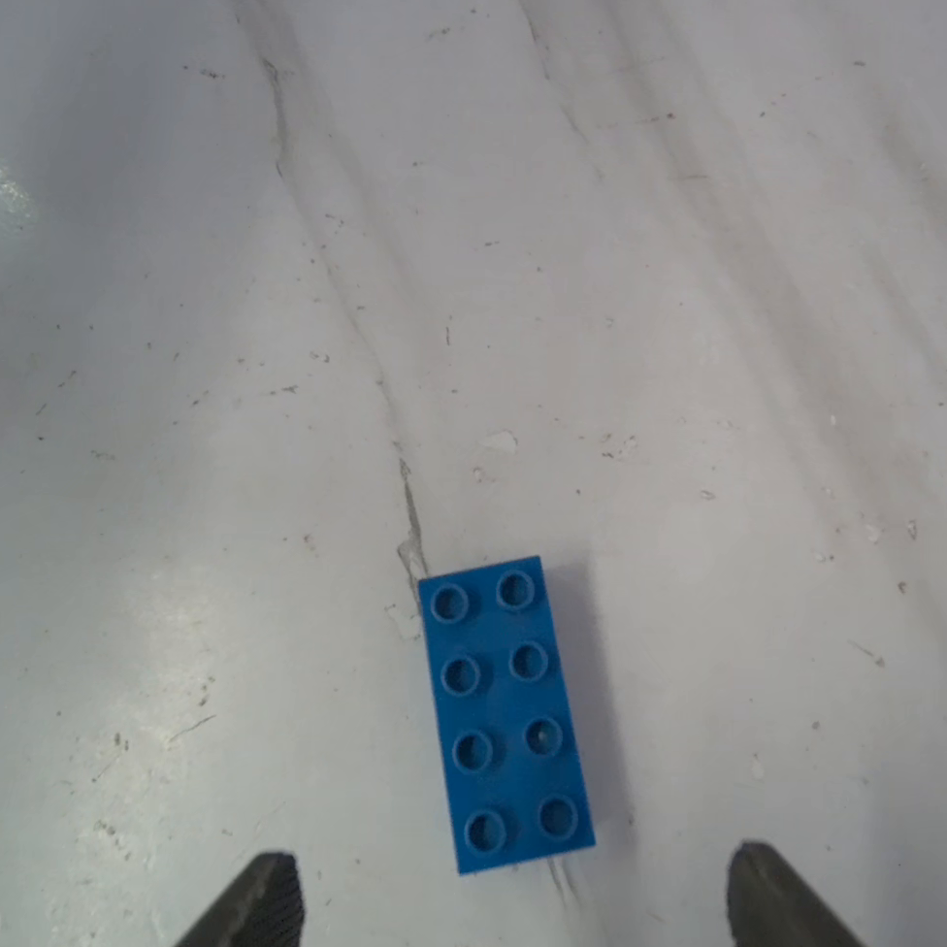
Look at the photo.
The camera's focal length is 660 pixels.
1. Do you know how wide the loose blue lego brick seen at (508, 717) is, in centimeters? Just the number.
3.1
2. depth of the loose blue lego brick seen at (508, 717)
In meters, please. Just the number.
0.155
